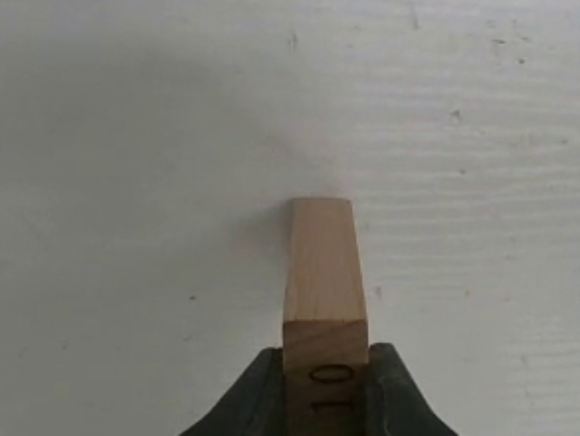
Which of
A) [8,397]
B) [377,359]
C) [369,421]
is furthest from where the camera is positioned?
[8,397]

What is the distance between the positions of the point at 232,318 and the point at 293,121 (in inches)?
2.14

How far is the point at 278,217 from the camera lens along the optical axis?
204 millimetres

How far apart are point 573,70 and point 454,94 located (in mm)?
32

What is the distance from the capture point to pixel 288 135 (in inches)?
7.82

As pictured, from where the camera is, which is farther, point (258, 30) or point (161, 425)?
point (161, 425)

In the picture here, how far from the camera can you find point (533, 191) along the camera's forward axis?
0.673ft

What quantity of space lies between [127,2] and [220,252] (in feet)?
0.21

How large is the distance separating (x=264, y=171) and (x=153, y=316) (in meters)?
0.05

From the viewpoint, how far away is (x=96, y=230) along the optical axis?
0.20 metres

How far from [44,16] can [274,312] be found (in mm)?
91

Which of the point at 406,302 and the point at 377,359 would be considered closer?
the point at 377,359

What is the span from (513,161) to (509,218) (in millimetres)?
16

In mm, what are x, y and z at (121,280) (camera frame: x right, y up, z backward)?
(-43, -16, -206)

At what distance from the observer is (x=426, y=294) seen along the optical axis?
0.21 metres

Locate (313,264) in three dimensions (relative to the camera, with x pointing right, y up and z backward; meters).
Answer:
(0.005, -0.009, -0.155)

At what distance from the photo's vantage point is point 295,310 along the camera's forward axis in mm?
134

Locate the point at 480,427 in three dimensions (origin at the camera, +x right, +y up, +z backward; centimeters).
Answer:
(5.5, -6.1, -22.2)

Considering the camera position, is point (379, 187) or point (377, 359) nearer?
point (377, 359)

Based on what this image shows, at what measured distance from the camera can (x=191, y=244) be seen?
0.20 metres

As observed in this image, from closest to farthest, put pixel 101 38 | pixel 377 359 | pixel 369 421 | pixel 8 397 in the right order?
pixel 369 421, pixel 377 359, pixel 101 38, pixel 8 397

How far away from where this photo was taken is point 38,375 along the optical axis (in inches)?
8.32

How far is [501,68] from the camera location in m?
0.20
